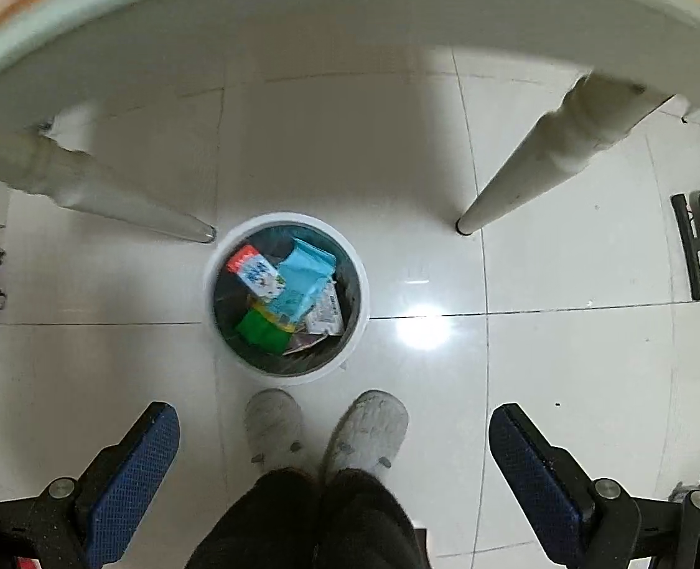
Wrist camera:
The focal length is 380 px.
Tell me the distance between the camera and pixel 73,331. Report lengths in meters. Leave out the unit.
0.795
How long would a straight line from pixel 109,285 to pixel 196,352 be in meters? Leave out the unit.
0.289
how far apart pixel 386,250 and pixel 73,331
Report lengths in meters. Leave out the unit.
0.803
camera to pixel 659,331 distance pls
Report lengths in meters. Leave out the unit.
0.760
What's the straight distance from pixel 659,331 over to pixel 331,49 in meters? Leave out the unit.
1.110
Say the depth of pixel 386,250. Report lengths in meters. Leave out the unit.
0.791
